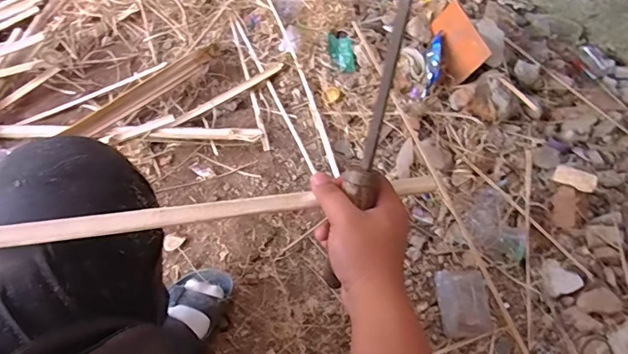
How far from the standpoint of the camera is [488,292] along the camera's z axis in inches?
33.23

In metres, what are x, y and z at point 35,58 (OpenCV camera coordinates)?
(-0.637, -0.270, 0.999)

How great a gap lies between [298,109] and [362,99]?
6.02 inches

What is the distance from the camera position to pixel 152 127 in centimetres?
95.6

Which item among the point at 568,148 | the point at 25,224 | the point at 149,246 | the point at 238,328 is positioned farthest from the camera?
the point at 568,148

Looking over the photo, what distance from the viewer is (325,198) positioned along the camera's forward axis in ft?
1.264

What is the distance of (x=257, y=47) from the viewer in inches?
43.34

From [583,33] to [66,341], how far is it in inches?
55.00

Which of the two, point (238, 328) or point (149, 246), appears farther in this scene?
point (238, 328)

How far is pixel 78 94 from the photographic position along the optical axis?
1.021 meters

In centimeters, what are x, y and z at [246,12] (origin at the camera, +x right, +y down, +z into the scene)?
(-17.7, -43.1, 114.0)

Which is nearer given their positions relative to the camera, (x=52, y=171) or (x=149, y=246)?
(x=52, y=171)

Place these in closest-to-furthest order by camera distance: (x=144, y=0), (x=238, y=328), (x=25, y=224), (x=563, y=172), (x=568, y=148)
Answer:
(x=25, y=224), (x=238, y=328), (x=563, y=172), (x=568, y=148), (x=144, y=0)

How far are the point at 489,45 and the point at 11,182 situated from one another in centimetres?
98.9

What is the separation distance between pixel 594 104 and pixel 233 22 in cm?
93.1

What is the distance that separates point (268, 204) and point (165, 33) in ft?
2.879

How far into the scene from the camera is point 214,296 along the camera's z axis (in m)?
0.748

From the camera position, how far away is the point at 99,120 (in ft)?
3.082

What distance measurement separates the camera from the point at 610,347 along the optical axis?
787 mm

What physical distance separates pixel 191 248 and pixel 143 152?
0.251m

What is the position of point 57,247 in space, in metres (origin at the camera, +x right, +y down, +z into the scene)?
(-0.224, 0.061, 0.380)

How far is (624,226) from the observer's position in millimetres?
904

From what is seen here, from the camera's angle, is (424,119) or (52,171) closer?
(52,171)
